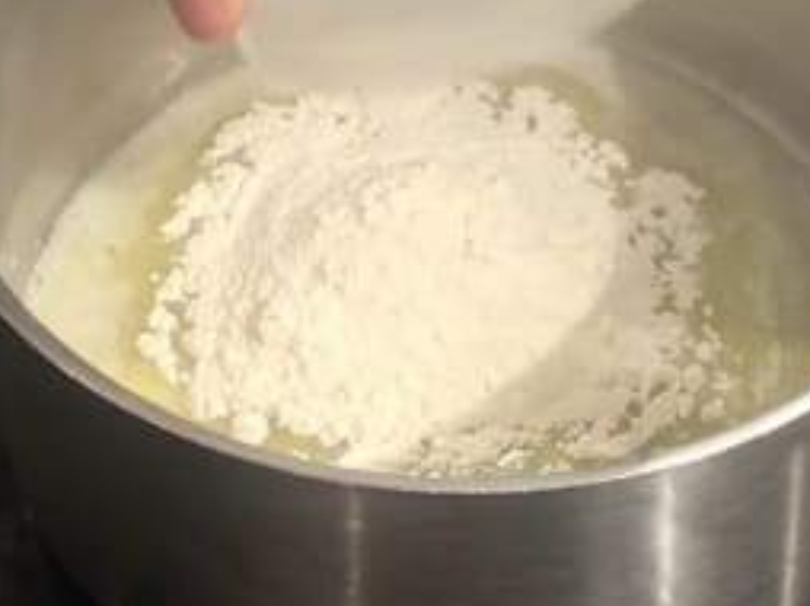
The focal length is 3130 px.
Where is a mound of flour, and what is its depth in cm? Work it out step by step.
Position in the image: (438, 288)
Edges: (170, 263), (699, 307)
Size in pixels = √((699 - 170)² + (307 - 263)²) = 531 px
Actual size ≈ 8.9 cm
Depth = focal length × actual size / size in pixels = 3130 × 8.9 / 531 = 52.5 cm
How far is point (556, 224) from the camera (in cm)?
54.0
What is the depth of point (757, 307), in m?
0.544
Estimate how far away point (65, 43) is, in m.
0.557
